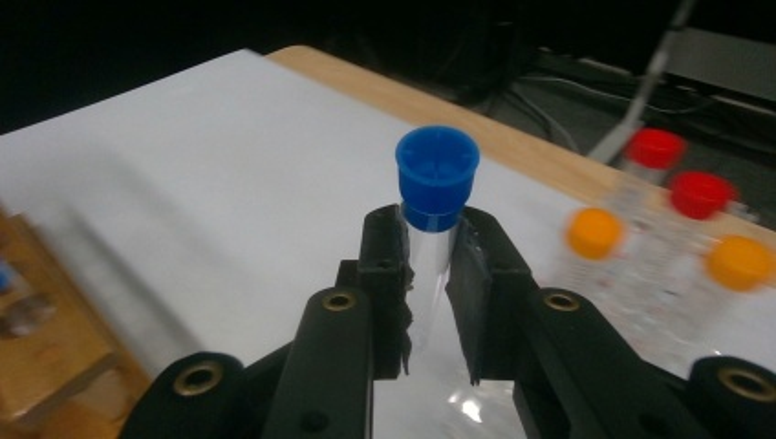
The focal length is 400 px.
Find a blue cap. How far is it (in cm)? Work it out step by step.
Pixel: (438, 152)
Edge pixels: (399, 179), (473, 179)
Apparent size = 473 - 399 = 74 px
True size ≈ 1.2 cm
Distance from the camera = focal length * true size / apparent size = 400 * 1.2 / 74 = 6.5 cm
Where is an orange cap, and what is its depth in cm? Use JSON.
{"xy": [593, 233], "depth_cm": 15.7}
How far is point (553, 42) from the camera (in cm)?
202.1
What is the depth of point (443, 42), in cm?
148.6
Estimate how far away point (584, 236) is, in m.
0.157
